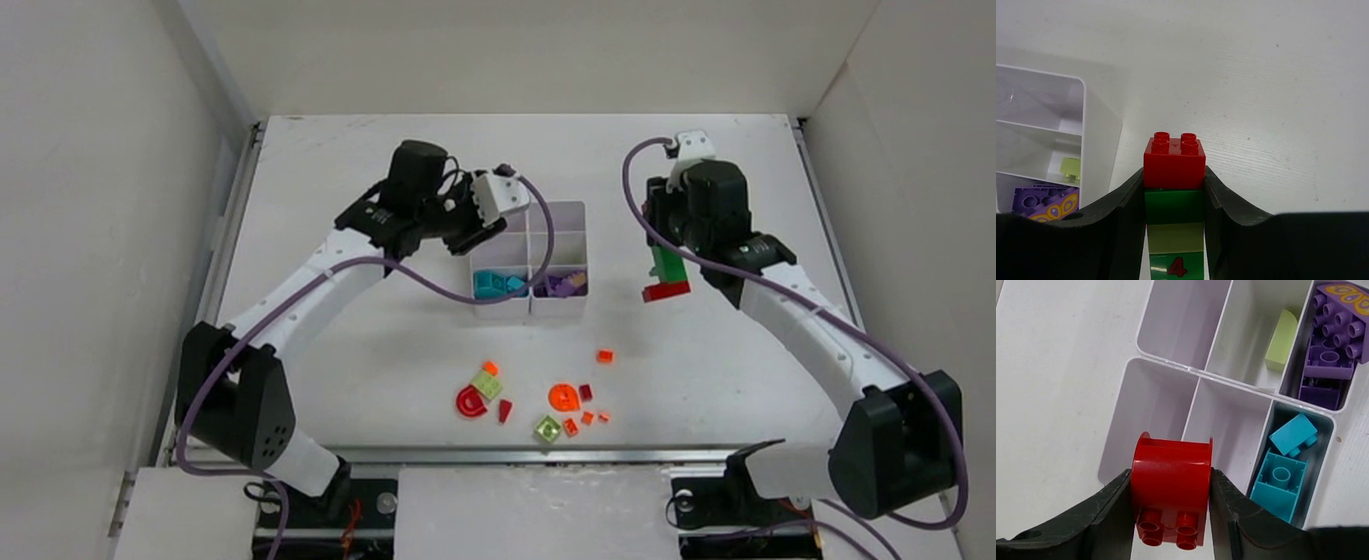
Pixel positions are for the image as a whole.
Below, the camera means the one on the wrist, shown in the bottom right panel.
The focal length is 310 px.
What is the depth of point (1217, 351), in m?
0.225
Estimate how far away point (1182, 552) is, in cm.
33.5
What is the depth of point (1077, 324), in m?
0.396
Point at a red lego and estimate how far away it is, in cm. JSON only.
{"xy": [1172, 482], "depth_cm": 12.7}
